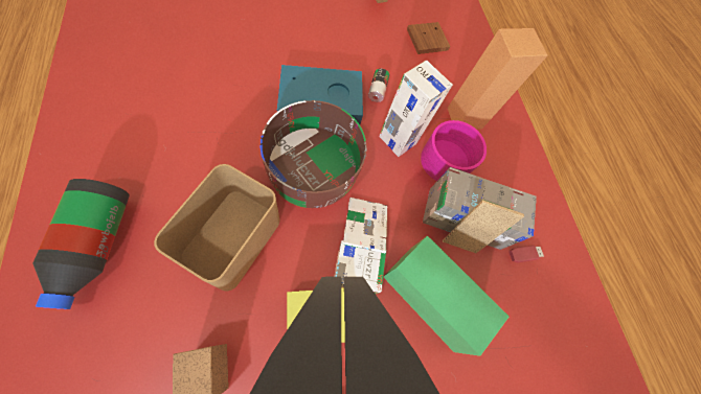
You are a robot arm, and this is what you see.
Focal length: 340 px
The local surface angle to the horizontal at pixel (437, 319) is 89°.
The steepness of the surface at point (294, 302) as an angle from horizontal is 0°.
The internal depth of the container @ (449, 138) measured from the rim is 1.9 inches.
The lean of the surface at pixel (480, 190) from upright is 90°.
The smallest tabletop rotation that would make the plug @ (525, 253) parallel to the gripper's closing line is 8°.
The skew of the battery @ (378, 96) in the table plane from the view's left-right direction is 76°.
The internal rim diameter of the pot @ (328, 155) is 5.2 inches.
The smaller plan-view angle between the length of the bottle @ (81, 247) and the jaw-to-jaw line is 86°.
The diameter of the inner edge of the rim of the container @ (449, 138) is 2.8 inches.
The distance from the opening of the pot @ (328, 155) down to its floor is 2.4 inches.
